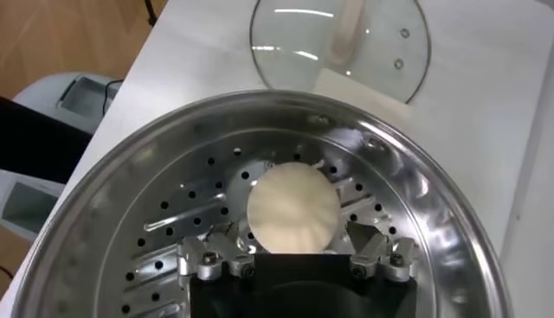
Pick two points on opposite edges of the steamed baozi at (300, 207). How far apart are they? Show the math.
Real span ~ 7.2 cm
Edges: (247, 207), (340, 207)
Span in pixels = 340 - 247 = 93 px
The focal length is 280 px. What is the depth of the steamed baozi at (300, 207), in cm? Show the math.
Distance from the camera = focal length * real span / span in pixels = 280 * 7.2 / 93 = 21.7 cm
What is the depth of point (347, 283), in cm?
14.4
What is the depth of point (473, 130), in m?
0.43
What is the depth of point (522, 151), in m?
0.42
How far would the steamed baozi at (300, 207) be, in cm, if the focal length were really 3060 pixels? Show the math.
Distance from the camera = focal length * real span / span in pixels = 3060 * 7.2 / 93 = 236.9 cm
